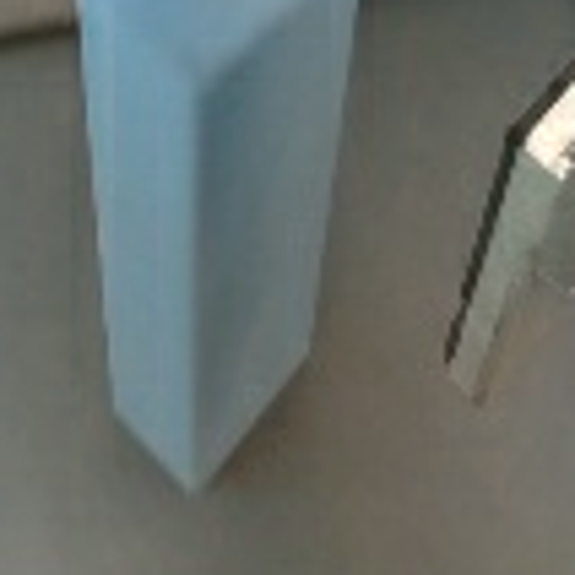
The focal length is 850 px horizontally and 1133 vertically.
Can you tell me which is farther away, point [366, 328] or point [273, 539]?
Point [366, 328] is more distant.
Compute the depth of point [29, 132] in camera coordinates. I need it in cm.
It's 27.4 centimetres away.
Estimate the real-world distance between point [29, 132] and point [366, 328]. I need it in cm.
Somewhere around 12.0 centimetres.
